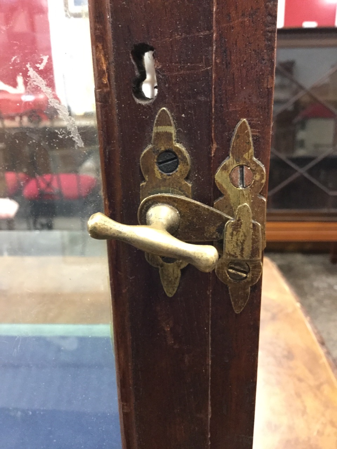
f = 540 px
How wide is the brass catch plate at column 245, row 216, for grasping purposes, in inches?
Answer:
About 0.7 inches.
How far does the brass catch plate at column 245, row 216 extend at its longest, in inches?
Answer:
Best guess, 2.6 inches.
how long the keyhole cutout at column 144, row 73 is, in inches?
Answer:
0.8 inches, roughly.
